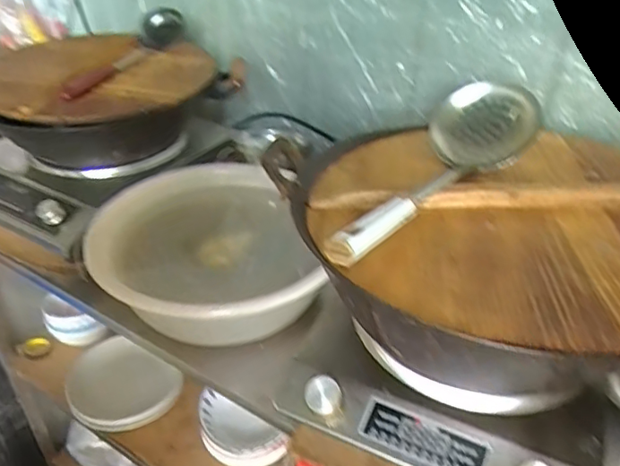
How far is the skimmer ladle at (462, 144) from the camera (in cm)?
54.7
